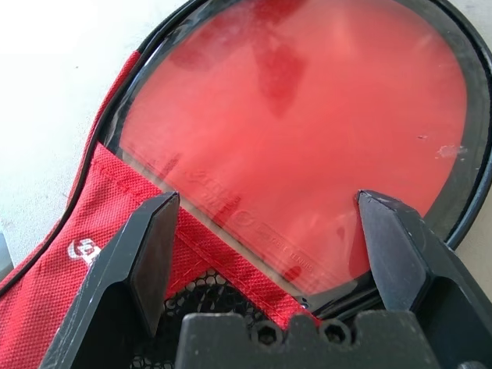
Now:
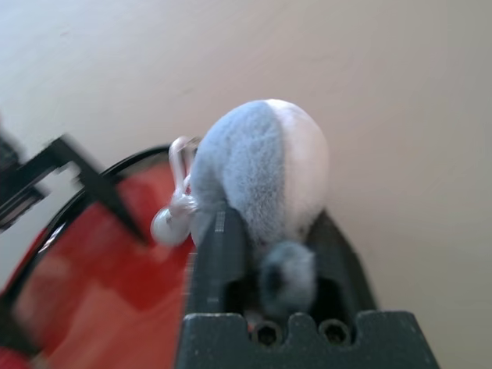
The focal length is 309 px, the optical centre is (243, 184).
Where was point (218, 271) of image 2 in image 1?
on the gripper
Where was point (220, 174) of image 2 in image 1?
out of view
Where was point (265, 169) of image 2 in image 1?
out of view
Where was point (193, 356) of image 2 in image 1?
on the gripper
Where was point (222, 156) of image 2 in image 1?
out of view
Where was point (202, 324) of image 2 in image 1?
on the gripper
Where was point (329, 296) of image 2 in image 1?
on the gripper
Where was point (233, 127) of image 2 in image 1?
out of view
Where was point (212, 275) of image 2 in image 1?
on the gripper
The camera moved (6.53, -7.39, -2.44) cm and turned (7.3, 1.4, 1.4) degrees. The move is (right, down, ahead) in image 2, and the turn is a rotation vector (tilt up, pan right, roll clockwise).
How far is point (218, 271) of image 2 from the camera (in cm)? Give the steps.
Same point in image 1: it moves with the camera, so can't triangulate
Depth by eye ≈ 8.3 cm
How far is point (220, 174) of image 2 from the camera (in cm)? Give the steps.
Same point in image 1: out of view, so can't triangulate
Depth by eye ≈ 11.4 cm
